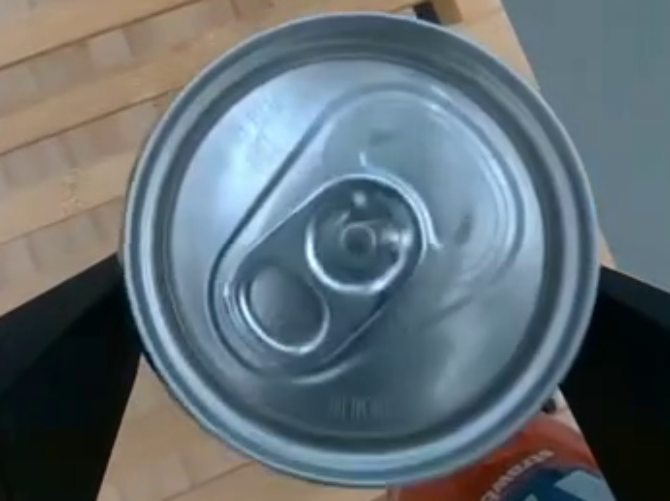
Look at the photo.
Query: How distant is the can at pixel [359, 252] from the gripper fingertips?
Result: approx. 0.028 metres
